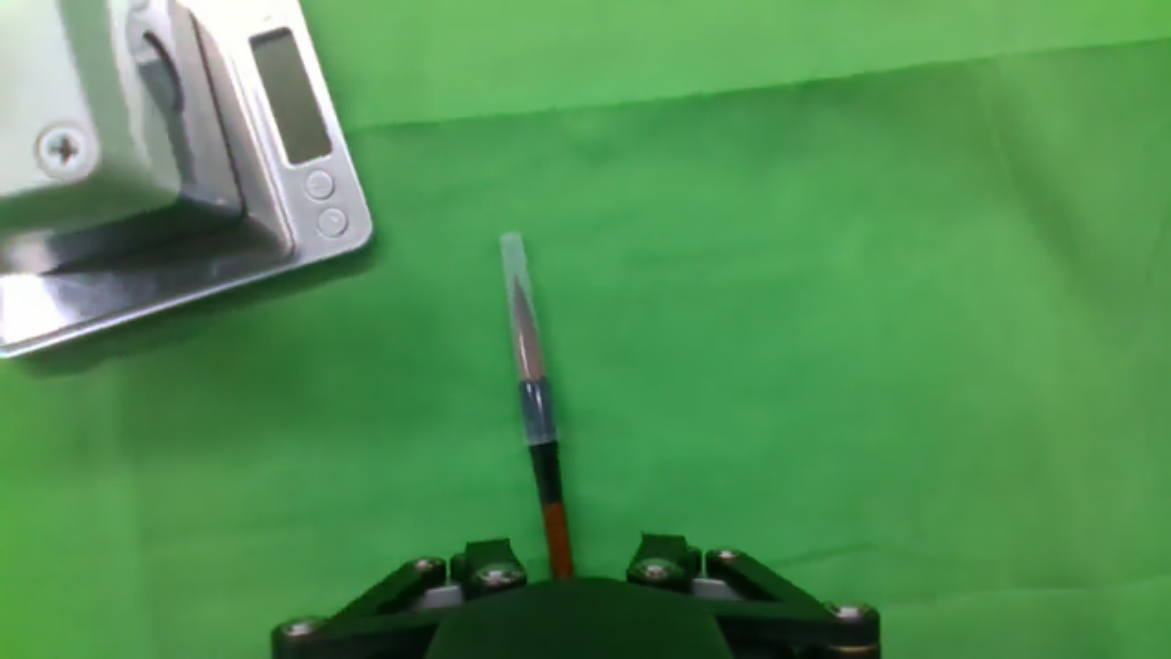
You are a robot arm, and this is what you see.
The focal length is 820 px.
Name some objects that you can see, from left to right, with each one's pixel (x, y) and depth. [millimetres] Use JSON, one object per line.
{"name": "silver digital scale", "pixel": [158, 154], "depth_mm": 205}
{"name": "paint brush", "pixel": [537, 401], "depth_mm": 273}

